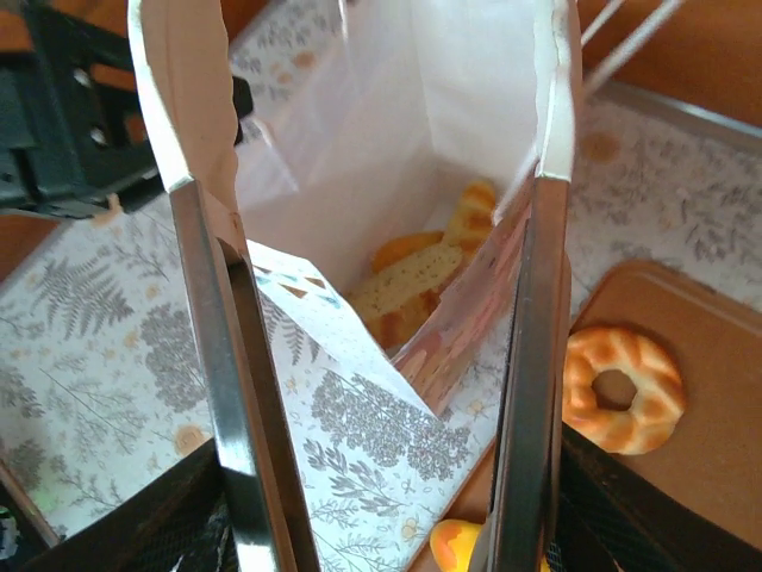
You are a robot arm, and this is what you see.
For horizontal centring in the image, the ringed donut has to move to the left.
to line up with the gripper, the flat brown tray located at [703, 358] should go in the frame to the left.
